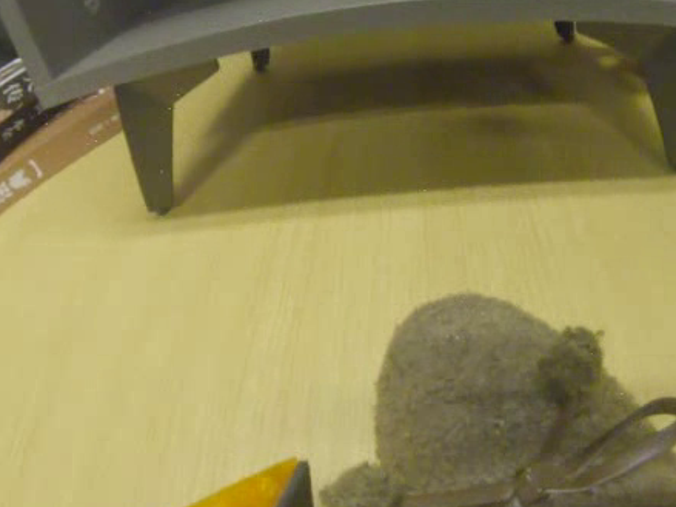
Which one is less deep in the scene, the point at (50,142) or the wooden worktop @ (100,330)? -> the wooden worktop @ (100,330)
What is the depth value of the point at (19,382)? -> 9.4 inches
camera to the point at (120,273) distance pls -> 11.7 inches
What's the 3D distance the point at (50,142) to the wooden worktop @ (100,330)? -> 11.6 inches
Work out how far the point at (19,382) is from the point at (137,350). -> 3.6 inches
Is the point at (567,325) farther from the camera than the point at (476,253), or is it the other way around? -> the point at (476,253)
The point at (476,253) to the point at (567,248), how far? -> 1.9 inches
